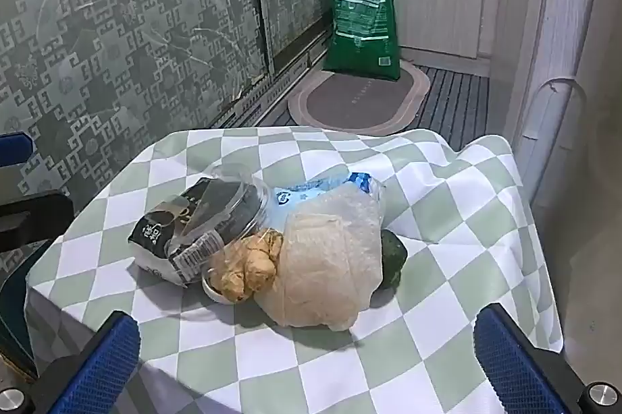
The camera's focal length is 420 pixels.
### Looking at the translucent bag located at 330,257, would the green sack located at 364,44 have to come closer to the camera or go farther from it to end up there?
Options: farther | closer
closer

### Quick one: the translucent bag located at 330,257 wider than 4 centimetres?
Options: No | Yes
Yes

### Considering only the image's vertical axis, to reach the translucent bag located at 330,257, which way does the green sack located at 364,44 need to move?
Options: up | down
down

